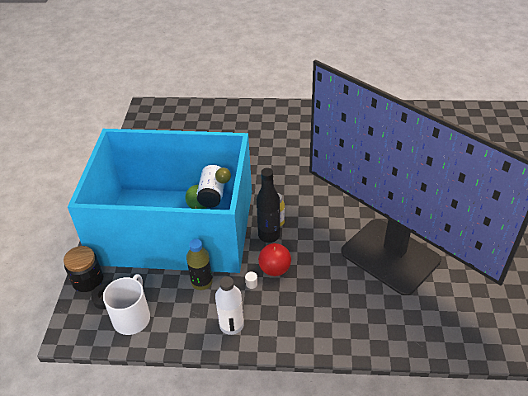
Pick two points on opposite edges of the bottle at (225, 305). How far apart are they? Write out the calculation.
Physical span: about 5.5 cm
Endpoints: (217, 306), (241, 304)
Span in pixels = sqrt((241 - 217)^2 + (306 - 304)^2) = 24 px
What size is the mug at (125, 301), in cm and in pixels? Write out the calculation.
Physical span: about 13.2 cm
Endpoints: (120, 279), (134, 333)
Span in pixels = sqrt((134 - 120)^2 + (333 - 279)^2) = 56 px
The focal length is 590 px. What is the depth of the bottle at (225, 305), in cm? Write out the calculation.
Depth = focal length * physical span / span in pixels = 590 * 5.5 / 24 = 135.2 cm
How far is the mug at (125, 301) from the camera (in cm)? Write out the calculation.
Depth = focal length * physical span / span in pixels = 590 * 13.2 / 56 = 139.1 cm
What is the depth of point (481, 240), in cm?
127.2
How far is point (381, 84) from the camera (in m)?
3.225
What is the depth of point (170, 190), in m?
1.734
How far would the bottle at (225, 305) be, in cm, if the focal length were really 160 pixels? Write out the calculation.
Depth = focal length * physical span / span in pixels = 160 * 5.5 / 24 = 36.7 cm
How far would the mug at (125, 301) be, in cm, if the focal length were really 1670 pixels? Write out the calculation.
Depth = focal length * physical span / span in pixels = 1670 * 13.2 / 56 = 393.6 cm
